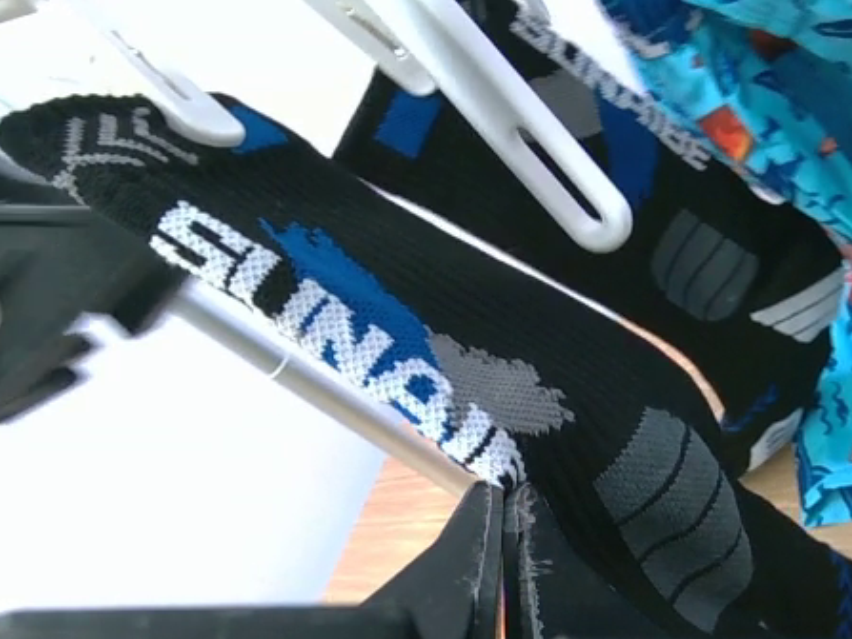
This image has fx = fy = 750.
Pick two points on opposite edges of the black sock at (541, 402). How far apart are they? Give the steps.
Physical span ≈ 20.2 cm
Opposite edges: (118, 97), (834, 613)
Apparent span = √((834 - 118)² + (613 - 97)²) = 883 px
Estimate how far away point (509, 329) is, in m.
0.154
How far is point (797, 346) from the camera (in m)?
0.383
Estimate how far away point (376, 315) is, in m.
0.143
